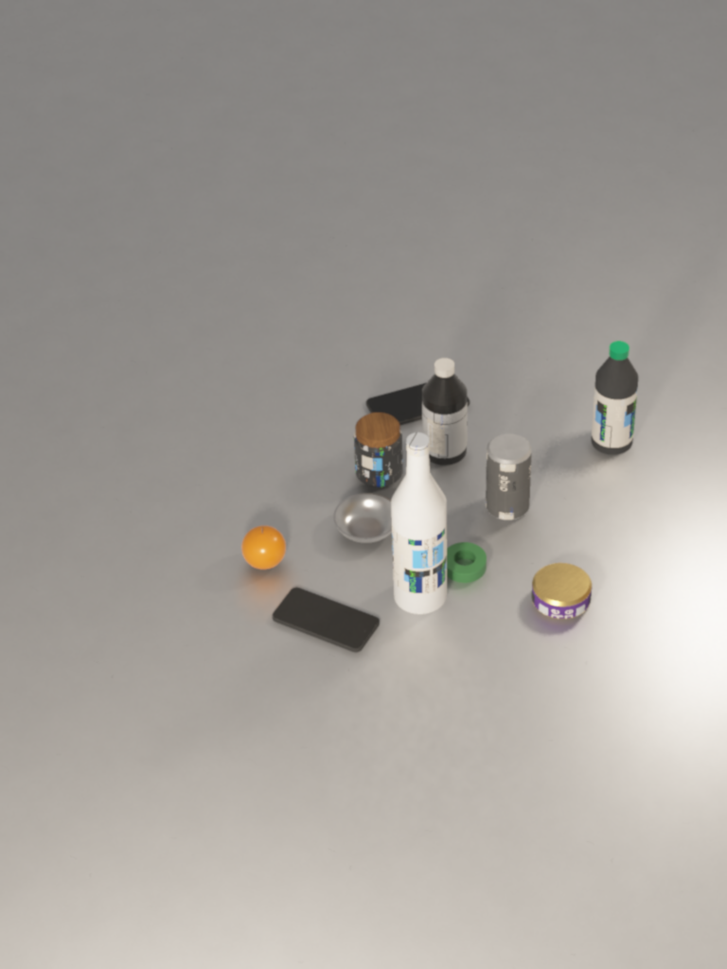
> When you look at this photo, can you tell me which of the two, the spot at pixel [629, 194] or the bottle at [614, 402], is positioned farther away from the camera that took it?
the spot at pixel [629, 194]
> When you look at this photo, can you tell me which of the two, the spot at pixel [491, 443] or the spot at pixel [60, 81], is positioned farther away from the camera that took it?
the spot at pixel [60, 81]
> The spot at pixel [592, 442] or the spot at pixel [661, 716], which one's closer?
the spot at pixel [661, 716]
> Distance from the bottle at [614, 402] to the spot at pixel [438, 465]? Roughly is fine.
about 29 cm
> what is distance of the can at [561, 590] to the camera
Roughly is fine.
about 267 cm
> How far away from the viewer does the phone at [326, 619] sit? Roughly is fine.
about 268 cm
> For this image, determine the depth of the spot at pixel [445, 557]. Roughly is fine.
about 265 cm
